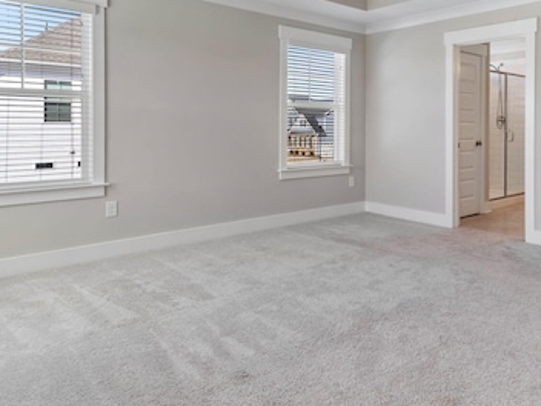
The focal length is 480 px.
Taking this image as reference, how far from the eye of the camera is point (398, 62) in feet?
18.3

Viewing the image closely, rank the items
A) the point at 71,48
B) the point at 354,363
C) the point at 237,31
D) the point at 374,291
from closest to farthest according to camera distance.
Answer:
the point at 354,363
the point at 374,291
the point at 71,48
the point at 237,31

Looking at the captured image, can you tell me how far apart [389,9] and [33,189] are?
382 centimetres

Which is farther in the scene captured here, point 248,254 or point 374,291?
point 248,254

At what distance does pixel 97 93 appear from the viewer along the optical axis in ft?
13.7

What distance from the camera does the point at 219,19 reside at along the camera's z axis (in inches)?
187

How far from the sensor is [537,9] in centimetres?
411

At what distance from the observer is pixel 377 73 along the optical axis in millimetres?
5868

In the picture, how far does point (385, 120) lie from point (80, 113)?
346cm

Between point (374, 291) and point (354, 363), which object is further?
point (374, 291)

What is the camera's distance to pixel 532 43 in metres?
4.20

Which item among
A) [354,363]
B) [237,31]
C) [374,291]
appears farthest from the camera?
[237,31]

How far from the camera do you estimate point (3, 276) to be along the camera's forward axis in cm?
397

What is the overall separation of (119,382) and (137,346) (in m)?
0.35

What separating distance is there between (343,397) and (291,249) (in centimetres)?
246

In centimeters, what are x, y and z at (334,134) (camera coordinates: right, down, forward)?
(82, -87, 598)

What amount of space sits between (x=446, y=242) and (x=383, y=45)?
266 cm

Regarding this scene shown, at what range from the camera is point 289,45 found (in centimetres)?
535

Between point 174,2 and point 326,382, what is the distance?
365cm

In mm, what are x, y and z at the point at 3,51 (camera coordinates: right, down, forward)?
(-1943, -1137, 3797)

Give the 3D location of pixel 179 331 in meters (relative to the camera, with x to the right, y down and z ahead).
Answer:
(-0.48, 0.69, 2.82)

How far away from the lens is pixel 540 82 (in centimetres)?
419
